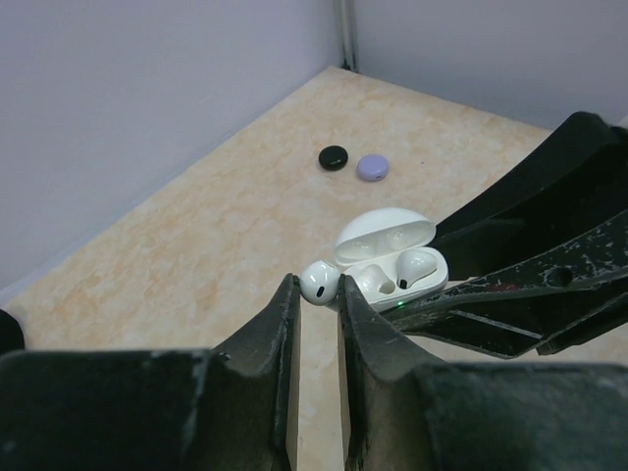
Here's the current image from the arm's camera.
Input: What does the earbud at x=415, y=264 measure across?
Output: ~1.6 cm.
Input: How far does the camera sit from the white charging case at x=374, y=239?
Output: ~16.7 cm.
